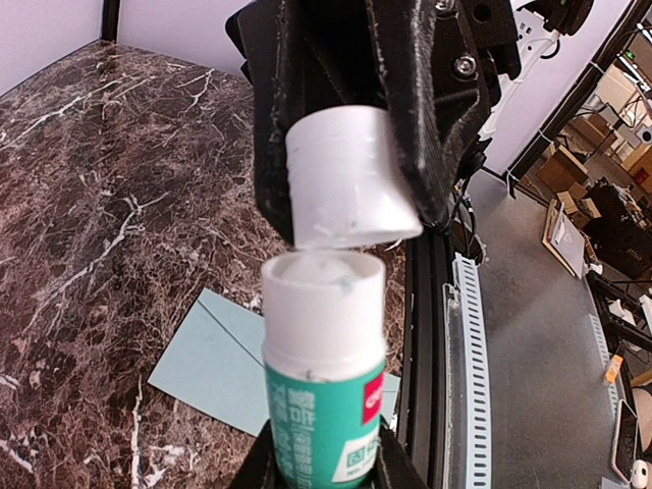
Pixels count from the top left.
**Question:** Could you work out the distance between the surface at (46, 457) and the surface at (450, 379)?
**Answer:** Roughly 0.40 m

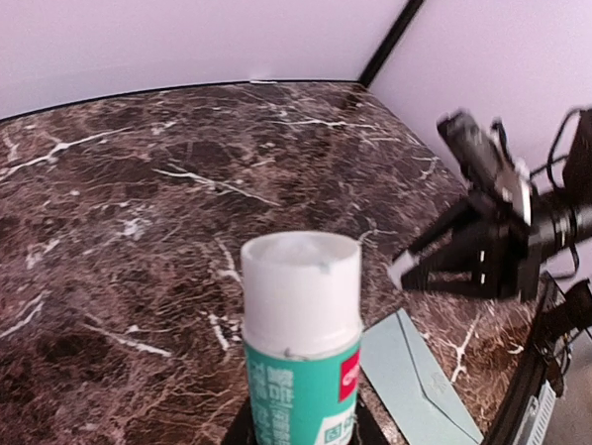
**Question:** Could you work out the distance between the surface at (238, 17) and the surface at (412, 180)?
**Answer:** Roughly 0.45 m

